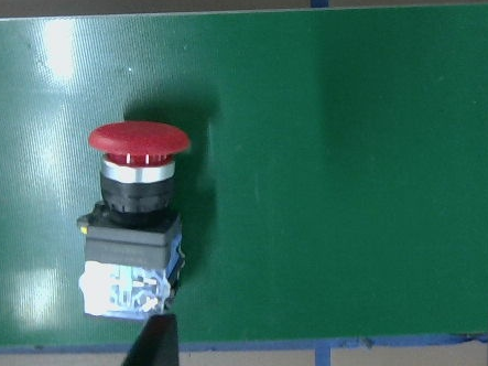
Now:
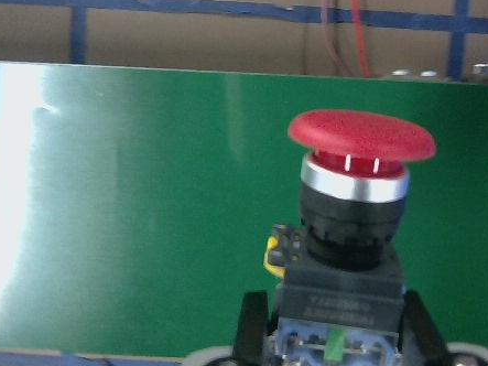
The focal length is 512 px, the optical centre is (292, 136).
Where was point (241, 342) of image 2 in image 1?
on the gripper
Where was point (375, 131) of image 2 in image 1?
moved
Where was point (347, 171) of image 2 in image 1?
moved
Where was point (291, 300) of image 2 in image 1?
moved
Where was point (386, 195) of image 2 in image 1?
moved
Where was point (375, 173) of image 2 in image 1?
moved
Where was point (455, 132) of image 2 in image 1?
out of view
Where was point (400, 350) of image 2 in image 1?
on the gripper
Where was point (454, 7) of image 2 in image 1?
out of view
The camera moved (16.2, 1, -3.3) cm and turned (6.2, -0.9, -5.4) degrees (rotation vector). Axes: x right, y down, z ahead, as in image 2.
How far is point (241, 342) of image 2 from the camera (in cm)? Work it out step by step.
Match in image 1: it moves with the camera, so can't triangulate
Depth ≈ 12.6 cm
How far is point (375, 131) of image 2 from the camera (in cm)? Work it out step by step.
Match in image 1: it moved, so can't triangulate
Depth ≈ 14.6 cm
